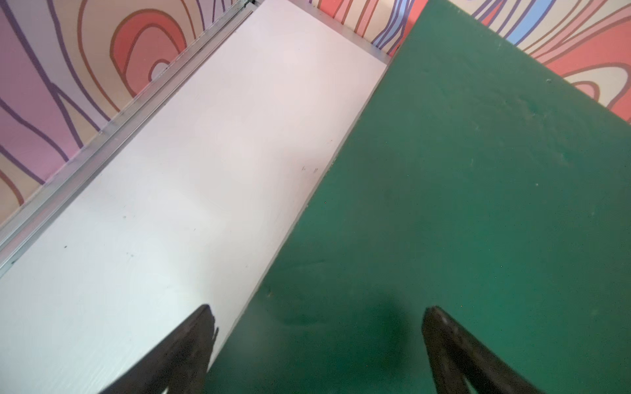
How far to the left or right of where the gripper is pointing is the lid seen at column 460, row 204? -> 7.8 cm to the right
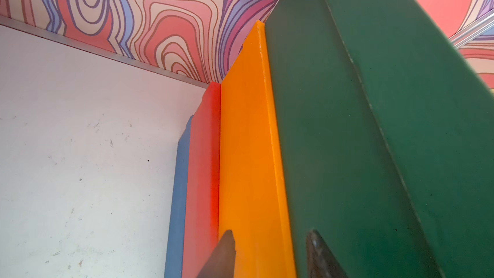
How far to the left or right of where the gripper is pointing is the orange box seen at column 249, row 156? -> 2.1 cm to the left
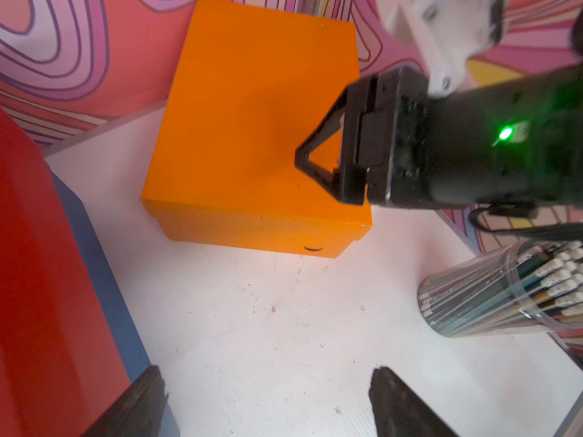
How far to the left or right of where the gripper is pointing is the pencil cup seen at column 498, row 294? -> 23.7 cm to the right
